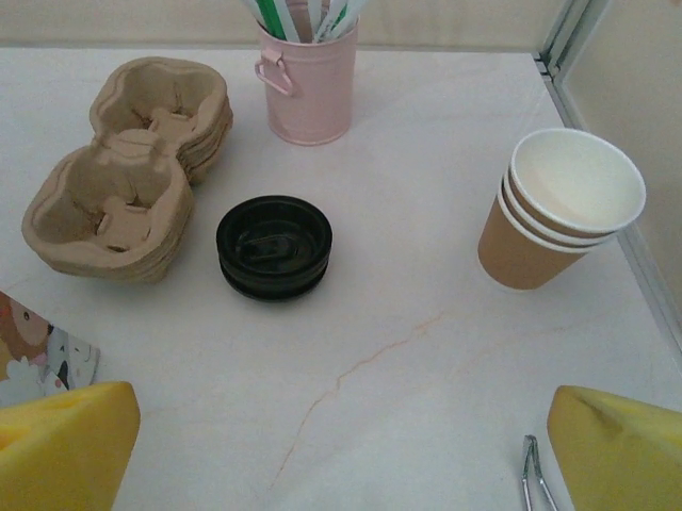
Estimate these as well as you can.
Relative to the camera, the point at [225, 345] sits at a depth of 33 cm.
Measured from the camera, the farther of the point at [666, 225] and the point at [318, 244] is the point at [666, 225].
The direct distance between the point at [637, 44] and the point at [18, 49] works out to 73 cm.
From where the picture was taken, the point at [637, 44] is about 46 cm away.
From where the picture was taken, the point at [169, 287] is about 35 cm away.
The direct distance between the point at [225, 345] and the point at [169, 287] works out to 7 cm.
